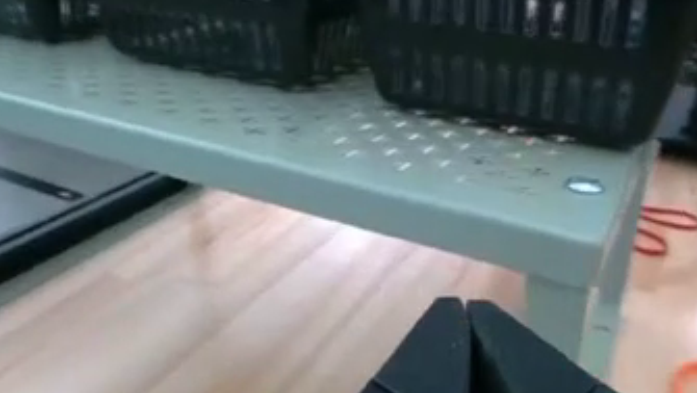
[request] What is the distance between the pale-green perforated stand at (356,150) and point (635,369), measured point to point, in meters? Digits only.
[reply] 0.233
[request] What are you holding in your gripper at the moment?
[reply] Nothing
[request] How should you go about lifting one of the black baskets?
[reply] Grip it firmly by the rim and lift it straight up, keeping it level so nothing inside spills.
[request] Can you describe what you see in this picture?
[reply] Black slotted baskets sit on a pale green perforated metal shelf above a light wood-look floor, with a dark gripper at the bottom and something red and cord-like on the right.
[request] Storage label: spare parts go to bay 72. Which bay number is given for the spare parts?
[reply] The spare parts go to bay 72.
